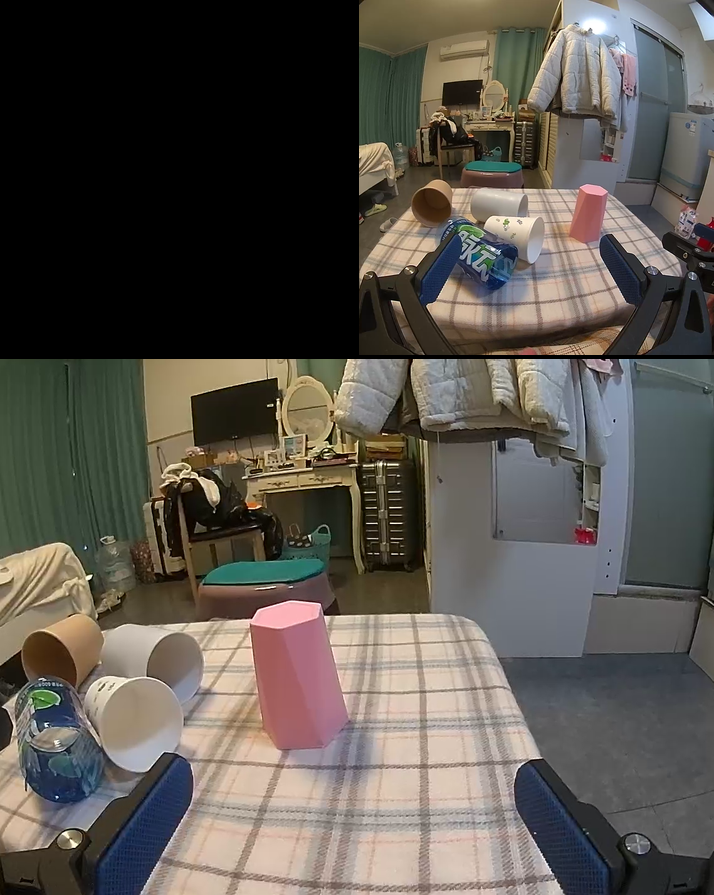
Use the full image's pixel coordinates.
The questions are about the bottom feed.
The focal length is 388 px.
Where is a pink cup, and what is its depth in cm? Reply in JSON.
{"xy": [296, 677], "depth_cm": 25.8}
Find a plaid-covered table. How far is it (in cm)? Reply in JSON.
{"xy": [418, 790], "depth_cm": 23.5}
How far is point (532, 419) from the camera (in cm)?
79.4
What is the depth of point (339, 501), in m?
2.479
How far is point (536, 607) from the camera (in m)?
1.291
